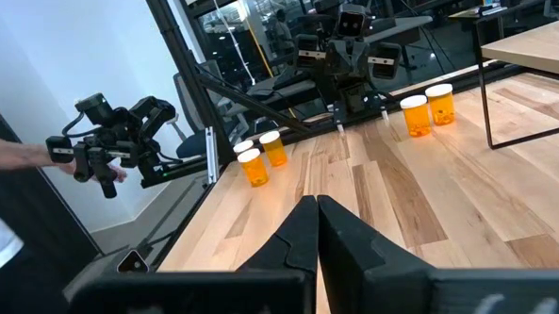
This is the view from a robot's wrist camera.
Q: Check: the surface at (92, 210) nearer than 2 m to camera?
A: No
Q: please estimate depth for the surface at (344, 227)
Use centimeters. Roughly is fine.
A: 8 cm
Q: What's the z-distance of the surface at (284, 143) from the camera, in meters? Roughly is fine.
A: 0.78 m
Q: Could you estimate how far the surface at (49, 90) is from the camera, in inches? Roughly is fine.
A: 90 in
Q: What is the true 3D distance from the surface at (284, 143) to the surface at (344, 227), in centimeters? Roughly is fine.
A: 70 cm
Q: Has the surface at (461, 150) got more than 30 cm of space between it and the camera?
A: Yes
